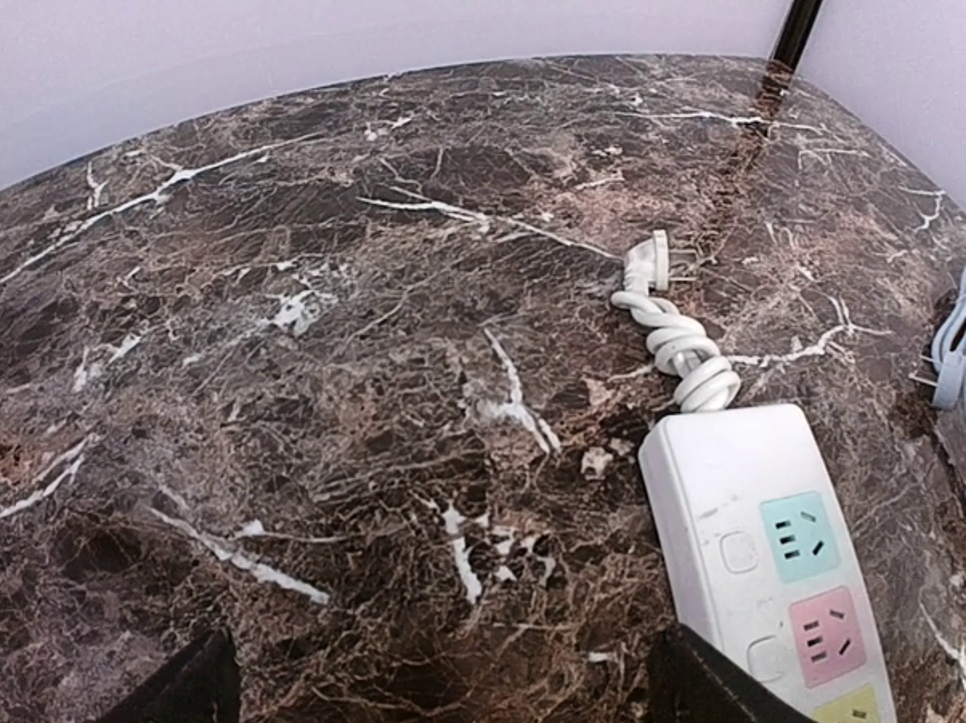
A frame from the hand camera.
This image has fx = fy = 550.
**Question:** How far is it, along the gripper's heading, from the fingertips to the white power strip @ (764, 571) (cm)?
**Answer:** 6.3

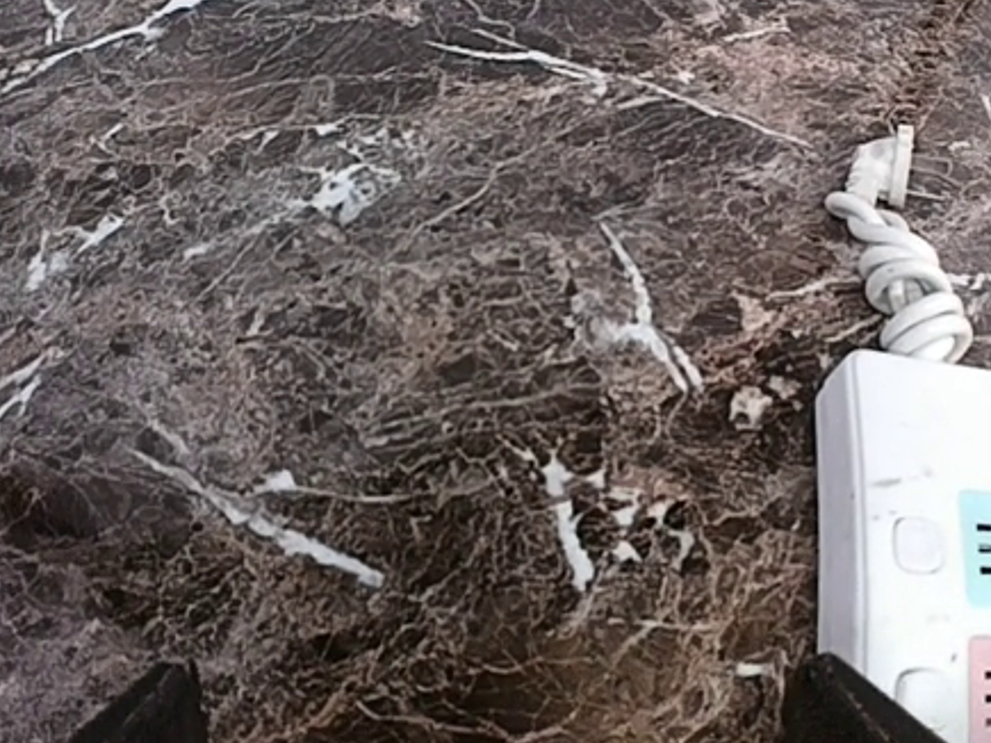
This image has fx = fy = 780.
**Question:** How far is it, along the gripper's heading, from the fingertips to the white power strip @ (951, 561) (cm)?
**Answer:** 6.9

